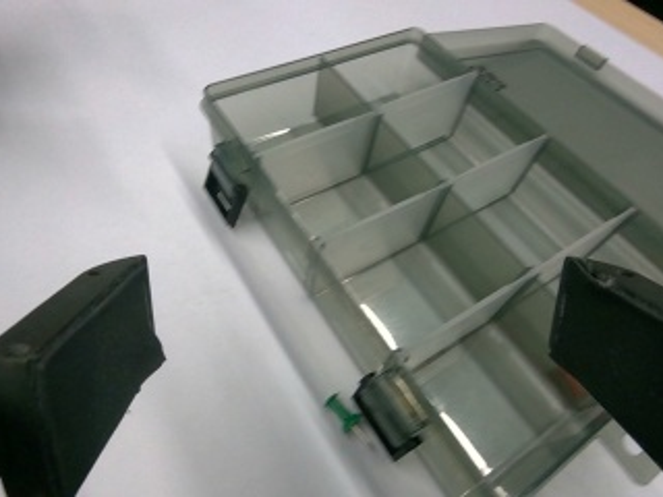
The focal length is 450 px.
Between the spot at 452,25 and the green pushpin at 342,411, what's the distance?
295 mm
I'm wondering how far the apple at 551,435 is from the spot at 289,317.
apple not visible
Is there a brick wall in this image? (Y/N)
N
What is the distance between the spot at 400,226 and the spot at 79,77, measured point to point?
208 mm
